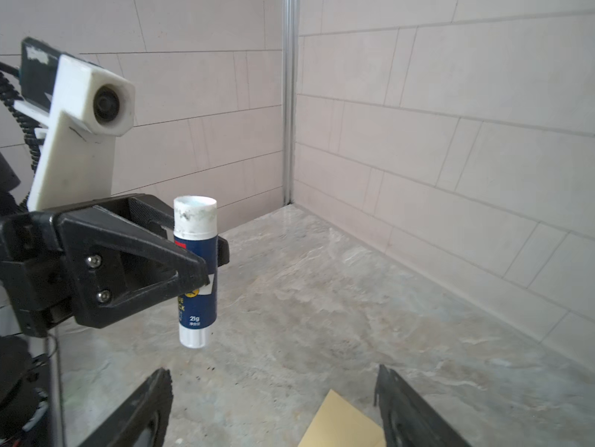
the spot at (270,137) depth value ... 32.8 inches
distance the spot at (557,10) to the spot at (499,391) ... 20.8 inches
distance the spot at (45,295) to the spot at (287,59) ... 31.6 inches
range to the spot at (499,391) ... 16.6 inches
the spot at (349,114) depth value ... 27.2 inches
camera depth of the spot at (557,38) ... 16.4 inches
